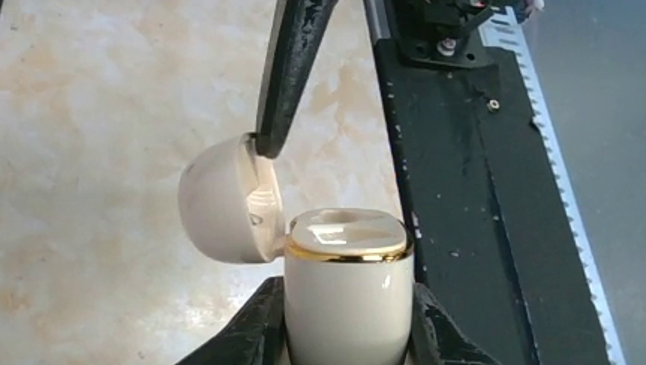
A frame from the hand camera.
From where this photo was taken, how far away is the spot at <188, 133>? ~36.9 cm
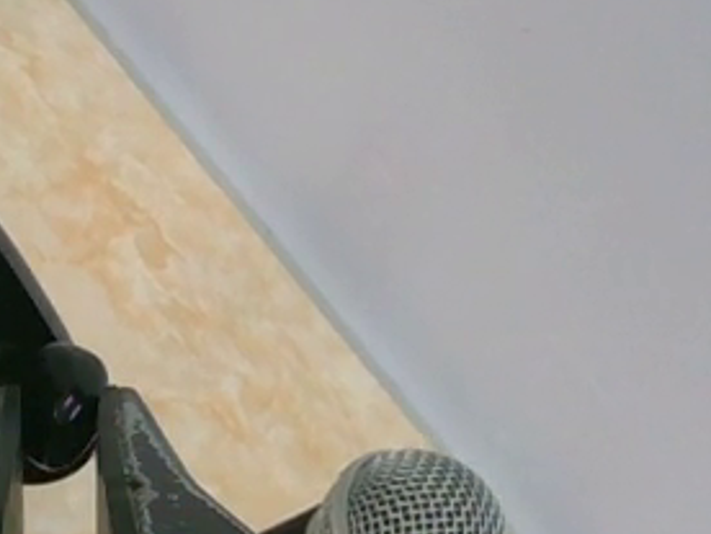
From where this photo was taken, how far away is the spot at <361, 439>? ~65.6 cm
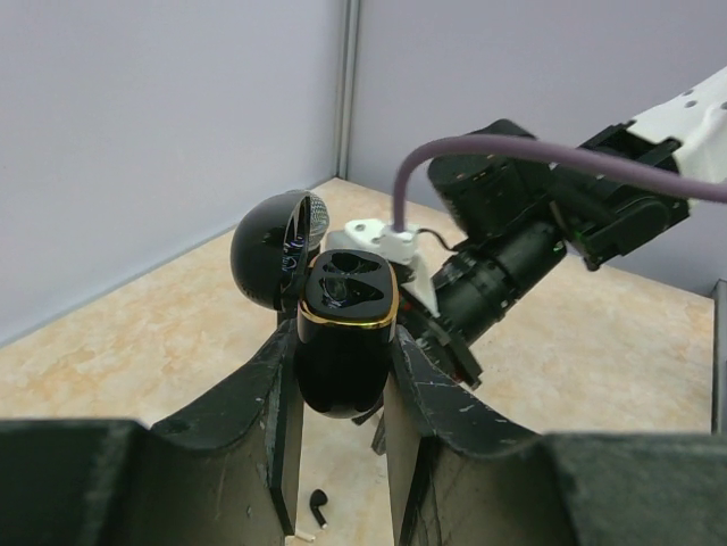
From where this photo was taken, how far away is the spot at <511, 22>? ~80.4 cm
